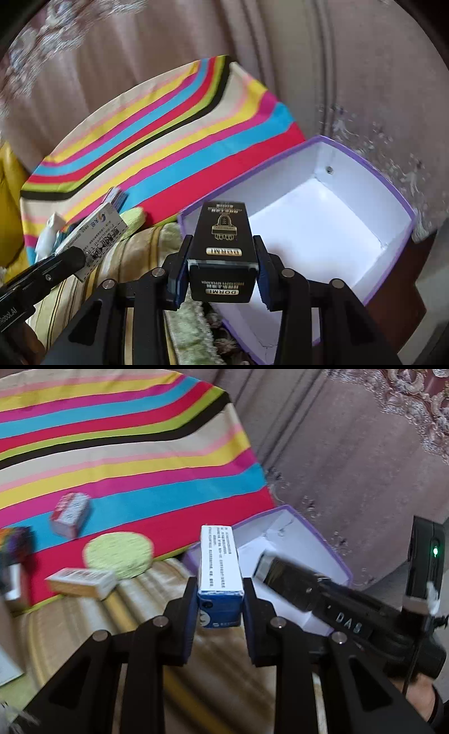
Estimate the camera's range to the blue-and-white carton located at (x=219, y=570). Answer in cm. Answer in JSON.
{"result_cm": 12.2}
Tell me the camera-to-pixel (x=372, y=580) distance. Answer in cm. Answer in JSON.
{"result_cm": 88.8}
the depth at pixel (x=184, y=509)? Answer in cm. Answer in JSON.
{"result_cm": 32.0}
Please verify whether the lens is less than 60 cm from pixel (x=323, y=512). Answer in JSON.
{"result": false}
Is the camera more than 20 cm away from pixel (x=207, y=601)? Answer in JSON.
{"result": false}
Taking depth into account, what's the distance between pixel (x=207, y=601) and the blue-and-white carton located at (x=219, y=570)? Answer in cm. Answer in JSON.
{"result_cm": 2.2}
